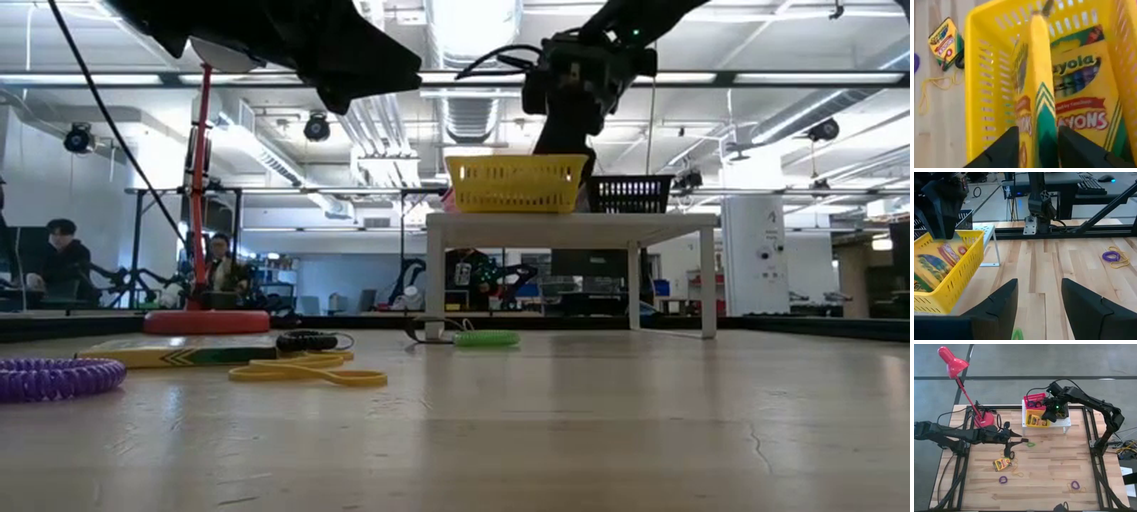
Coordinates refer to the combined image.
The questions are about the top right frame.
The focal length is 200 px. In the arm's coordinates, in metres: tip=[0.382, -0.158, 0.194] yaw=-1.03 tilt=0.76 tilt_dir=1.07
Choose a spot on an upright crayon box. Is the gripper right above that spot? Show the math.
Upright crayon box: pixel (1037, 117)
Going straight down, the gripper lands at: (1043, 138)
Error right in the picture ≈ 0.001 m
Error up in the picture ≈ 0.010 m
Picture right, in the arm's axes = (cos(yaw), sin(yaw)) = (cos(-1.03), sin(-1.03)) = (0.515, -0.857)
Picture up, in the arm's axes = (-sin(yaw), cos(yaw)) = (0.857, 0.515)
Move = error right × picture right + error up × picture up = 0.001 × (0.515, -0.857) + 0.010 × (0.857, 0.515) = (0.009, 0.004) m
New position = tip + move = (0.382, -0.158) + (0.009, 0.004) = (0.391, -0.154) m
Distance to move = √(0.009² + 0.004²) = 0.010 m
Lined up (within 0.02 m)? 0.010 < 0.02, so yes
